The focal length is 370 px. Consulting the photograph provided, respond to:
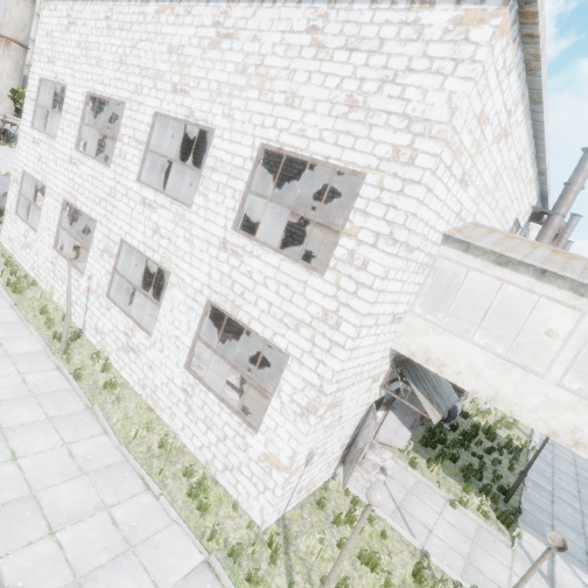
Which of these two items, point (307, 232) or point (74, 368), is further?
point (307, 232)

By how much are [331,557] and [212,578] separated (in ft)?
9.50

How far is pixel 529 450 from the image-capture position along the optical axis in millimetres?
18574

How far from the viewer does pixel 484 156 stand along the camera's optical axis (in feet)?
27.8

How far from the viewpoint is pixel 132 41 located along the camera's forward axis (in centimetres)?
1160

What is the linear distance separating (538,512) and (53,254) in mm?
20680

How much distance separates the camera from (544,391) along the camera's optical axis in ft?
25.5

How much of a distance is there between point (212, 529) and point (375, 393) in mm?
5357

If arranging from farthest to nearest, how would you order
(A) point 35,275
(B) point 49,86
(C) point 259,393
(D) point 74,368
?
1. (B) point 49,86
2. (A) point 35,275
3. (C) point 259,393
4. (D) point 74,368

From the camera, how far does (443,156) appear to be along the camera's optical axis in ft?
21.9

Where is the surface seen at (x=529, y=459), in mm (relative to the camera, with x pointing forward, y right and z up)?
(17617, 10684, -7573)

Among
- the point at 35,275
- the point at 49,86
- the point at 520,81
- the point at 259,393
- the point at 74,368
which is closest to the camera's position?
the point at 520,81

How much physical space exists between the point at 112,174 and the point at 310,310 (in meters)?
8.83

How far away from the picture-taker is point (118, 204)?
39.0 feet

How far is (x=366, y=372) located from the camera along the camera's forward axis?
9.00m

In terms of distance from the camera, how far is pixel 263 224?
20409 millimetres

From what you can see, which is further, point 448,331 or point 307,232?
point 307,232

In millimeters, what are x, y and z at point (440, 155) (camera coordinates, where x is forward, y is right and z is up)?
(6545, 2471, 2343)

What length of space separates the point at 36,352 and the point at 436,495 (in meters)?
13.4

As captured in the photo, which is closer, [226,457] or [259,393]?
[226,457]

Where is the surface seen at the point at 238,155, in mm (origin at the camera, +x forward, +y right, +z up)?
(8991, -1359, 3323)

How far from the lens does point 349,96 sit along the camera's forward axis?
741 centimetres

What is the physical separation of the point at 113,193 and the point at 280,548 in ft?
37.0
